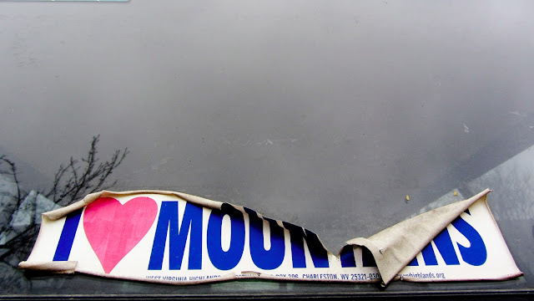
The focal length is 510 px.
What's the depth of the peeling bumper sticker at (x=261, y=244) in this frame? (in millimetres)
304 mm from the camera.
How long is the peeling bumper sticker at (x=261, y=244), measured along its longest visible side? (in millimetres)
That's around 282 mm.
